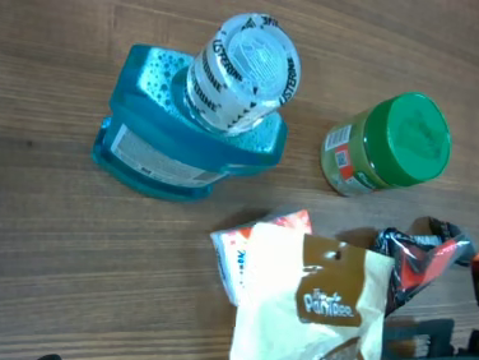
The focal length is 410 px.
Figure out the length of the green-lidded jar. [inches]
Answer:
Roughly 4.0 inches at its longest.
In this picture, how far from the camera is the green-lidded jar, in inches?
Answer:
Depth: 11.3 inches.
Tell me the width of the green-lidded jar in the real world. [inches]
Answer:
My estimate is 2.4 inches.
